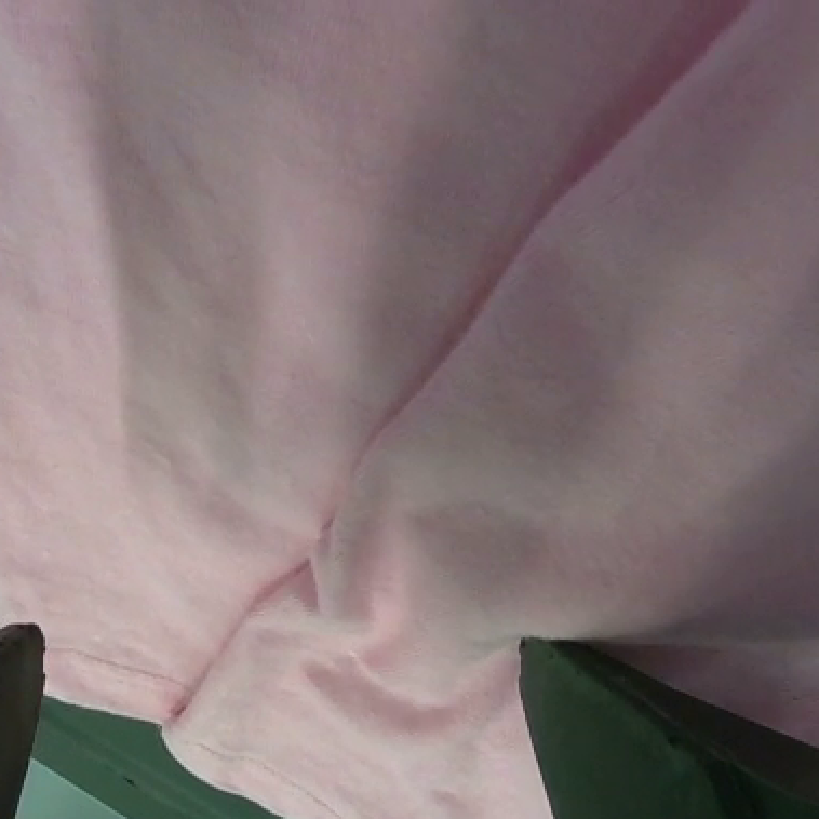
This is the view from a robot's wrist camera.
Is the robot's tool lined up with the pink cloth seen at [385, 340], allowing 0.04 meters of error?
No.
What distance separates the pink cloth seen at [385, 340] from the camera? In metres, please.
Its depth is about 0.120 meters.
